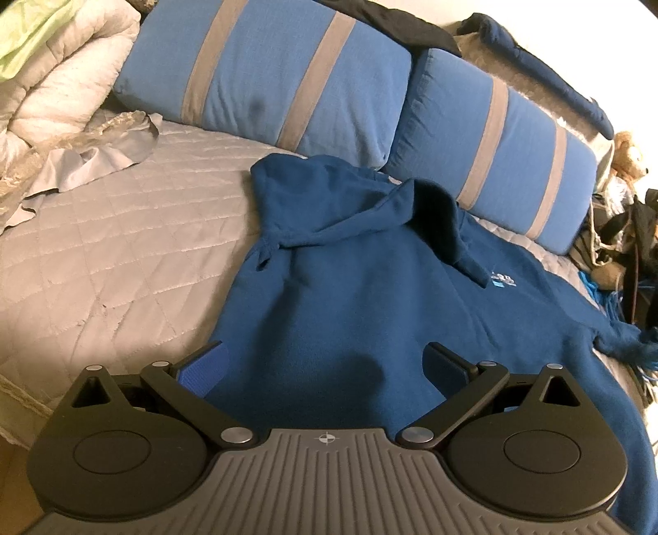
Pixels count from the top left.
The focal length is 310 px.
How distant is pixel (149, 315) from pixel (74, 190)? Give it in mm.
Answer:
Approx. 210 mm
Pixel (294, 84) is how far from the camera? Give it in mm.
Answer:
Approx. 442 mm
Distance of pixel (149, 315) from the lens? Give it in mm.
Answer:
Approx. 181 mm
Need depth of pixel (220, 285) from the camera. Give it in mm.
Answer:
Approx. 224 mm
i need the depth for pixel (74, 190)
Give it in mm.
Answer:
Approx. 245 mm
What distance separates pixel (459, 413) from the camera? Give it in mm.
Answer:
Approx. 66 mm
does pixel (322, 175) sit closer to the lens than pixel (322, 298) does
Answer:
No
